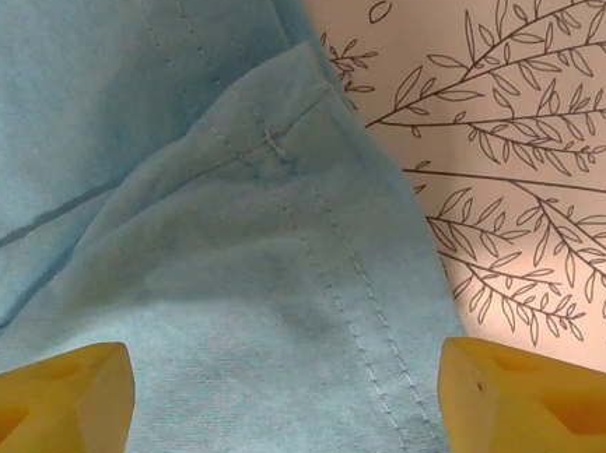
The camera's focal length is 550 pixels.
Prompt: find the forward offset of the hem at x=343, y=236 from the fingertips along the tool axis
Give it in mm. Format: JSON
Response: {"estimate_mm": 21}

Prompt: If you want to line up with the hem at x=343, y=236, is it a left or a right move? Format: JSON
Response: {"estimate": "right"}

